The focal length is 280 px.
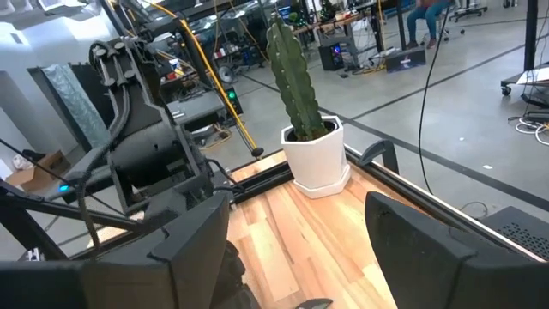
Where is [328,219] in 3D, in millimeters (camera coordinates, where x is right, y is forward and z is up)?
(109, 539, -123)

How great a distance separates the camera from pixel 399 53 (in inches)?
159.18

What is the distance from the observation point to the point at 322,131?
58.7cm

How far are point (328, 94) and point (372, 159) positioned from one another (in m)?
3.753

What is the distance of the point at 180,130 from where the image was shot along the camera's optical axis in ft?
0.931

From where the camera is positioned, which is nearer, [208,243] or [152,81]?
[208,243]

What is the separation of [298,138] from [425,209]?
276mm

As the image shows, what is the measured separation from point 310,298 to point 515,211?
1.747 feet

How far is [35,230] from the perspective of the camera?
0.583m

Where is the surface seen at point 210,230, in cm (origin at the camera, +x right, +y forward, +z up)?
(-1.8, 8.0, -2.2)

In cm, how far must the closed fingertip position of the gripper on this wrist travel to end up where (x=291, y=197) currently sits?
54.0

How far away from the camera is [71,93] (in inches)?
178.81

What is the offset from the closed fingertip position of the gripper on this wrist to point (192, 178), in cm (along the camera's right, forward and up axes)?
(-8.6, 15.6, -0.3)

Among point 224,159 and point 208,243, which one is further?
point 224,159

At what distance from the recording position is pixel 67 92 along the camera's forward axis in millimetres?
4516

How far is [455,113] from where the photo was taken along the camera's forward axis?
2464 millimetres

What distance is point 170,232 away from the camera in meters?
0.070

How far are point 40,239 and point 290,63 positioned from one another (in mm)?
641

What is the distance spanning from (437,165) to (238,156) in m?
2.061

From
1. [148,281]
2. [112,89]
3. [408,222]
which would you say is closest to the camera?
[148,281]

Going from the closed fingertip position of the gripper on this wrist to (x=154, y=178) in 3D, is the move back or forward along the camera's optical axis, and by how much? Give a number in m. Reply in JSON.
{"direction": "forward", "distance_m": 0.168}

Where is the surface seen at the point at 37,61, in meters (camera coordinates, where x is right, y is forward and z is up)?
(-4.160, 4.859, 1.678)

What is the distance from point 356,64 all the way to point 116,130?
5.066m

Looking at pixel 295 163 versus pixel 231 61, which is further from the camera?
pixel 231 61

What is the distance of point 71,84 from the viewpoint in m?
4.525

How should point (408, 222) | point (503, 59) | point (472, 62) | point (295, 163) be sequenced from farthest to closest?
point (472, 62), point (503, 59), point (295, 163), point (408, 222)

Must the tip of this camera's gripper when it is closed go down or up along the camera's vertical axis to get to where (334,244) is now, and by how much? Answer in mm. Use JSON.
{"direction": "down", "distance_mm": 134}
